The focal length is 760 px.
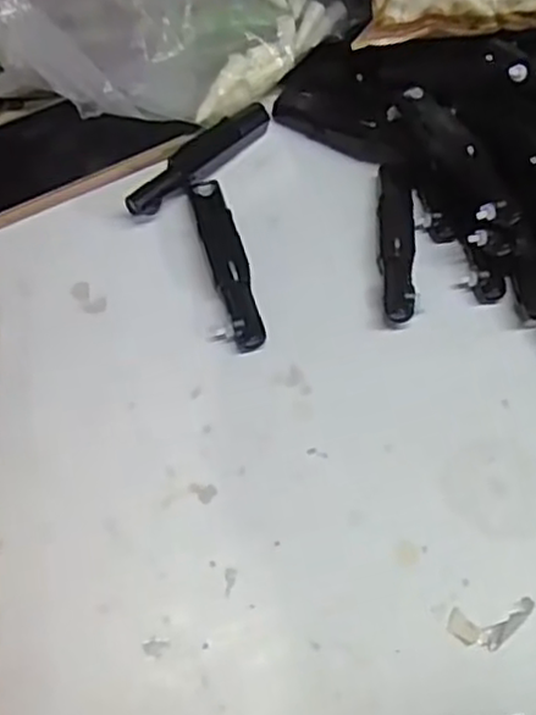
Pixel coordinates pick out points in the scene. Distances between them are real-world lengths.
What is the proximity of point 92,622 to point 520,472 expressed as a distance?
0.238 meters

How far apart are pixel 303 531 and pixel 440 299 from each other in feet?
0.564

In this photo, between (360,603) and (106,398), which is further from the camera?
(106,398)

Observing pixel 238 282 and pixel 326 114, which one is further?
pixel 326 114

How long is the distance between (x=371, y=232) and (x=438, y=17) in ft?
0.482

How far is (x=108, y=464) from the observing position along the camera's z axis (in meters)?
0.416

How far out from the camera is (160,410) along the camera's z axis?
1.414 ft

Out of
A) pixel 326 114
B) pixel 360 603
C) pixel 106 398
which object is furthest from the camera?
pixel 326 114

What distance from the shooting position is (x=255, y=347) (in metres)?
0.448

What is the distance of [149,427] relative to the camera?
1.395 ft

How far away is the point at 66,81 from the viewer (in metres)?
0.452

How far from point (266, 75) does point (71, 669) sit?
15.11 inches

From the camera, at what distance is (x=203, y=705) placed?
367 mm

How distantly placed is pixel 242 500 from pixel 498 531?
0.138m

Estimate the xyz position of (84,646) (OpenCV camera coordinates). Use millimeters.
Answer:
(-86, 136, 377)

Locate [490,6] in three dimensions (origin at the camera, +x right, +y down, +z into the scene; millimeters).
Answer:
(144, -227, 463)

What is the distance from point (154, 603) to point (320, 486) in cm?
10.3

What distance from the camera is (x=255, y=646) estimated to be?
0.378 m

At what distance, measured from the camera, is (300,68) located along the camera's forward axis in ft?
1.739

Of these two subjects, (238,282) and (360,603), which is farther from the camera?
(238,282)

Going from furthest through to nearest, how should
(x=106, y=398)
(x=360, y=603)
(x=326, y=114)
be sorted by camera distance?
(x=326, y=114), (x=106, y=398), (x=360, y=603)

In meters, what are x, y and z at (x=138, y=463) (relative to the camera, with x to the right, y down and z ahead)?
(-0.068, 0.055, 0.415)

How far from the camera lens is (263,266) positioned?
474mm
